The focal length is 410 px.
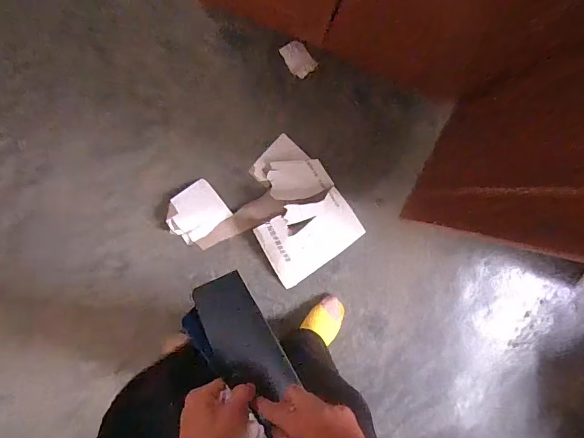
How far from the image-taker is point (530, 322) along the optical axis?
1.106 meters

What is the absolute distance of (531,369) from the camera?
113.0 centimetres

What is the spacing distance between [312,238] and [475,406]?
66.1 centimetres

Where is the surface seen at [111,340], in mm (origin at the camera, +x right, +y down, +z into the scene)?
(-460, 311, 1049)

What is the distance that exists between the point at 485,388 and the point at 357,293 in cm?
44.7

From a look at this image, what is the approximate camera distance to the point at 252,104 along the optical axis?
40.66 inches

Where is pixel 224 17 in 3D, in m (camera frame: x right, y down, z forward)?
(-0.164, -0.490, 1.000)

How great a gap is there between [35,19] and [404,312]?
3.895 ft

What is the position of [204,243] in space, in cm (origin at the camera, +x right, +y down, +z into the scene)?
(-22.3, 6.3, 105.0)

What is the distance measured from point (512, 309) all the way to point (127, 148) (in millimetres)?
1093

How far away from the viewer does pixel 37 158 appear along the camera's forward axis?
3.377 ft

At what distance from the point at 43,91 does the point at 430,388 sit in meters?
1.259

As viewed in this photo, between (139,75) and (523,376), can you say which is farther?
(523,376)

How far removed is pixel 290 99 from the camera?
1041 millimetres

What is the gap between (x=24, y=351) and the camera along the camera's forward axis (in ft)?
3.511

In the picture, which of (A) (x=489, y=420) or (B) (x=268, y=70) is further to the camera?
(A) (x=489, y=420)

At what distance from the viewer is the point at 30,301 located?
41.62 inches

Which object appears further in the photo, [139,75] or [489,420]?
[489,420]

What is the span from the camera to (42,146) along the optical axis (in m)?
1.024

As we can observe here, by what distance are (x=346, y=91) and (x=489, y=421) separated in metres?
0.970

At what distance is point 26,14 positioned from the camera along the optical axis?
39.40 inches
